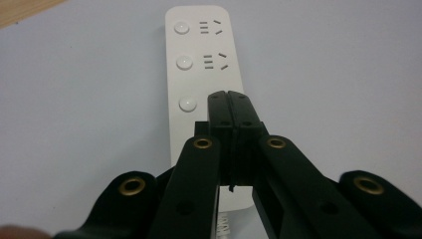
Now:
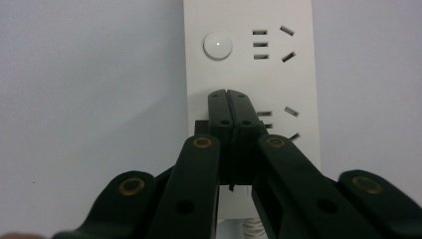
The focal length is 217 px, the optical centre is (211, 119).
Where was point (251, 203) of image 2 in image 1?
hidden
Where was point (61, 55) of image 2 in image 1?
[85, 117]
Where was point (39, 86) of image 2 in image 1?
[66, 138]
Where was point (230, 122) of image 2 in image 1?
on the gripper
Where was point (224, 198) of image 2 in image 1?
hidden
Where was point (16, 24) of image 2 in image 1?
[58, 100]
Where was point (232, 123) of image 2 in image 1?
on the gripper
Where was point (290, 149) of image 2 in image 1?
on the gripper
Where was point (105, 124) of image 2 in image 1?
[111, 162]
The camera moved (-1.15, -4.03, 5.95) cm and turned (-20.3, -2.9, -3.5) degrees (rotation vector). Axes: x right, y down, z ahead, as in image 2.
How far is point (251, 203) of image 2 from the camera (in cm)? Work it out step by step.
Match in image 1: hidden, so can't triangulate
Depth by eye ≈ 9.7 cm
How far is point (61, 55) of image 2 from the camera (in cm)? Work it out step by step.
Match in image 1: (85, 117)
Lens distortion: small
With the camera's turn undone = (85, 117) rotated by (20.3, 2.9, 3.5) degrees = (93, 30)
Disparity in x = 93 - 61 = 32 px
Pixels from centre = 93 - 211 = -118 px
Depth = (focal length · move right - pixels from centre · move ahead) / disparity = (217 · (-1.15) - (-118) · 5.95) / 32 = (-249.55 - (-702.1)) / 32 = 452.55 / 32 = 14.1 cm
